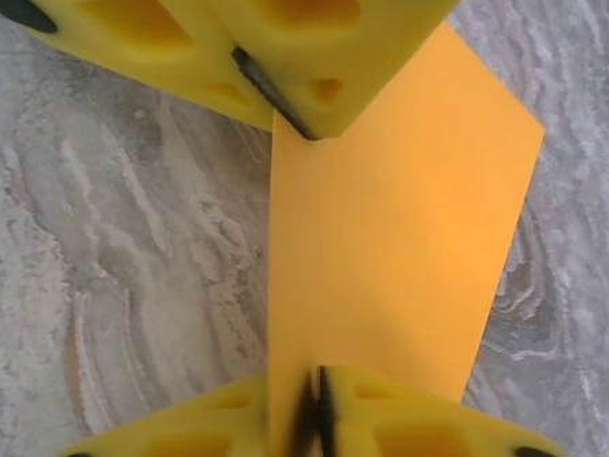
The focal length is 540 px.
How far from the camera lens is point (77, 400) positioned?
10.1 centimetres

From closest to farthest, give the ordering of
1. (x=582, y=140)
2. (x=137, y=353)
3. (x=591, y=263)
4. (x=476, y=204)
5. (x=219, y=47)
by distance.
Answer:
(x=219, y=47), (x=137, y=353), (x=476, y=204), (x=591, y=263), (x=582, y=140)

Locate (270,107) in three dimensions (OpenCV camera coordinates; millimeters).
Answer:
(-5, -17, 73)

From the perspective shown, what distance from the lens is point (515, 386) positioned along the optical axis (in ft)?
0.50

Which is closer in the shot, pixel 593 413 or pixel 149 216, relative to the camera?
pixel 149 216

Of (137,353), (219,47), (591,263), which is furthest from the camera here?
(591,263)

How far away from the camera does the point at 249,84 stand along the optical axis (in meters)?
0.07

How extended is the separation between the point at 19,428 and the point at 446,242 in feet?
0.36

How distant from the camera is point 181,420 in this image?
0.07 meters

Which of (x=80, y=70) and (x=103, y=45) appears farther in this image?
(x=80, y=70)

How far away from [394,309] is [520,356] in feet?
0.17

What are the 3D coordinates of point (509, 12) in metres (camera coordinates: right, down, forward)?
(0.088, -0.092, 0.224)

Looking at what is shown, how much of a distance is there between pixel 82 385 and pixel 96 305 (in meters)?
0.01

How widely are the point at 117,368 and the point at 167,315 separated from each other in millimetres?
14

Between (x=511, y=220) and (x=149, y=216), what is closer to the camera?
(x=149, y=216)

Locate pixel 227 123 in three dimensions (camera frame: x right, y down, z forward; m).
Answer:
(-0.020, -0.027, 0.138)

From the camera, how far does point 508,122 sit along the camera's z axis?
182 millimetres

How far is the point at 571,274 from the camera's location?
0.593ft

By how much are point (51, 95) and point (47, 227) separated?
3.2cm

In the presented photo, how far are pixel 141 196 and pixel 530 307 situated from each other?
0.12m

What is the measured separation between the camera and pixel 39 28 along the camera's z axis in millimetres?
61

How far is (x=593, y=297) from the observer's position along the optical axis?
182mm

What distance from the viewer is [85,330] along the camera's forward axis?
0.346 feet
